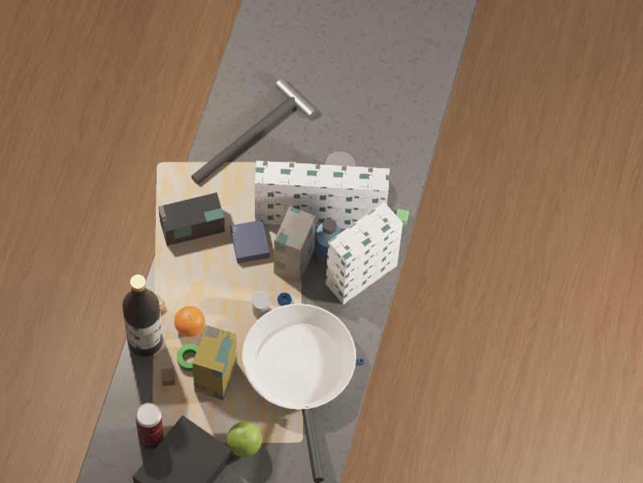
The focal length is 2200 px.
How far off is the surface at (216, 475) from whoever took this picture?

4.55 meters

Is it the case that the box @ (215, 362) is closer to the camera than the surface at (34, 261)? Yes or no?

yes

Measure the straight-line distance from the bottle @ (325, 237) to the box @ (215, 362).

0.39 meters

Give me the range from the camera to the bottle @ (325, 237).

4.70 meters

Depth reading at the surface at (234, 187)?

4.86 meters

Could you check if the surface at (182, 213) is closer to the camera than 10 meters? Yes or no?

yes

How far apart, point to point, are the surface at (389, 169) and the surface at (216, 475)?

0.81 meters

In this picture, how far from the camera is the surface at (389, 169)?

4.89 meters

